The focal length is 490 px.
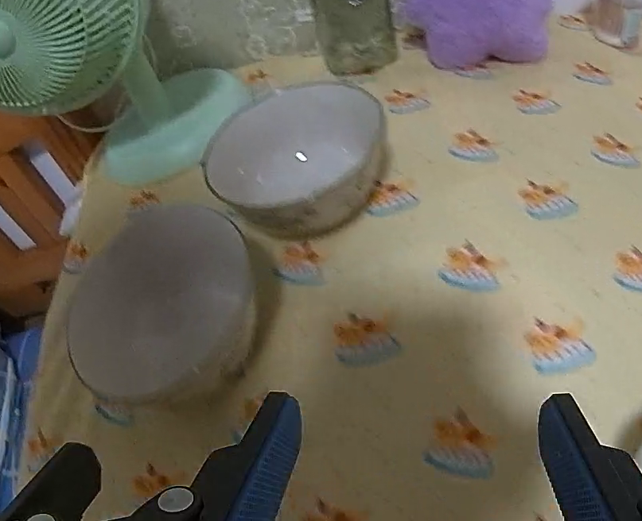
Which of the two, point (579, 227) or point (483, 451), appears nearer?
point (483, 451)

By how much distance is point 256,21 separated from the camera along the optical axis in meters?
0.507

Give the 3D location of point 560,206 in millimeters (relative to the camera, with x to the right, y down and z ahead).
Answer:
(165, -39, 311)

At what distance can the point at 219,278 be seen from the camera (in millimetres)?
295

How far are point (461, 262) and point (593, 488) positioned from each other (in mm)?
243

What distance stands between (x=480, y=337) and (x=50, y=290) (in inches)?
33.07

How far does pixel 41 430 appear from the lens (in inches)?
12.35

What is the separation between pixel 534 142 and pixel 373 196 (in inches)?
5.36

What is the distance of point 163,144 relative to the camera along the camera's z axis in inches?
17.70

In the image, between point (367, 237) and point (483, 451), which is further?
point (367, 237)

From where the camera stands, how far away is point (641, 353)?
0.772ft

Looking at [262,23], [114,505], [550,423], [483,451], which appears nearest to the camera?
[550,423]

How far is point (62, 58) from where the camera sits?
0.300m

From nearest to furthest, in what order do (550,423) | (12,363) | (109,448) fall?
(550,423)
(109,448)
(12,363)

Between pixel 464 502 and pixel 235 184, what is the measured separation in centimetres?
24.5

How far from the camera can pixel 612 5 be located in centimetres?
38.3

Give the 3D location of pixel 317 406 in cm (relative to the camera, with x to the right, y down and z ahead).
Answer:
(-0.4, 8.4, 27.5)

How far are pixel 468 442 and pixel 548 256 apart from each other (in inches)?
5.22

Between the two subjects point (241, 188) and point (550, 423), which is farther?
point (241, 188)

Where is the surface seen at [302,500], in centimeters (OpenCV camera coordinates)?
(-1.4, 13.0, 24.5)

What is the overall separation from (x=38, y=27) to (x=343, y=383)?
12.37 inches

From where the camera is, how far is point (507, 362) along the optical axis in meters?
0.259

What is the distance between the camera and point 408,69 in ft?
1.488
